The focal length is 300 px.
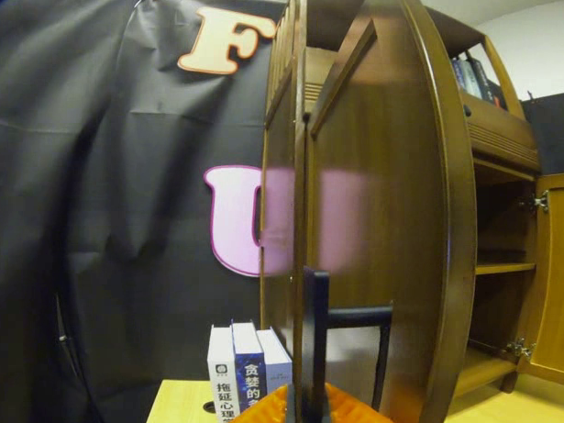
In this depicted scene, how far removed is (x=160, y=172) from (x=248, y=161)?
221 millimetres

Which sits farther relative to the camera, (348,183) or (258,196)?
(258,196)

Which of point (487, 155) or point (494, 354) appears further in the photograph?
point (494, 354)

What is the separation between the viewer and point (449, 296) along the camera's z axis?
0.272 ft

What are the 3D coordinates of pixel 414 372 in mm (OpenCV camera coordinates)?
(52, 70, 90)

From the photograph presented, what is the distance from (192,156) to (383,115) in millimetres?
621

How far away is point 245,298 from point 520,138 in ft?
2.592

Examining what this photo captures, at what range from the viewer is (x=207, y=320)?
25.59 inches

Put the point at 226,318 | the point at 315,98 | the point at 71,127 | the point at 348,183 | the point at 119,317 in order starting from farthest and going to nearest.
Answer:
the point at 226,318, the point at 119,317, the point at 71,127, the point at 315,98, the point at 348,183

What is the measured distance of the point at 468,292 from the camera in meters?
0.083

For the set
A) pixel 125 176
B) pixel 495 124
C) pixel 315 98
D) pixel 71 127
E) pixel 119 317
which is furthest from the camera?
pixel 125 176

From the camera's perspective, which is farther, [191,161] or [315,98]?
[191,161]

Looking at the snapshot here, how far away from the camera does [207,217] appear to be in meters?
0.684

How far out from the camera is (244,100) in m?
0.752

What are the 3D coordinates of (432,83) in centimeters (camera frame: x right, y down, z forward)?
(5.7, -6.0, 9.5)

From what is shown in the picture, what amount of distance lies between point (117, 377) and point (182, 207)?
1.539 ft

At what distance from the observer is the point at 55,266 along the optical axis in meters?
0.396

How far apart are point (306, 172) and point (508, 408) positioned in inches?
28.13

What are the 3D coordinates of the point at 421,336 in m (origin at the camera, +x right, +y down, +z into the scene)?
(0.053, 0.052, 0.092)

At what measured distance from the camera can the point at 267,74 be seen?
78.2 cm

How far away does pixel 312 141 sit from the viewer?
34.1cm

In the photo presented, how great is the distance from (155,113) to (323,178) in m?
0.577

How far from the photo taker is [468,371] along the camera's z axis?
48.2 centimetres
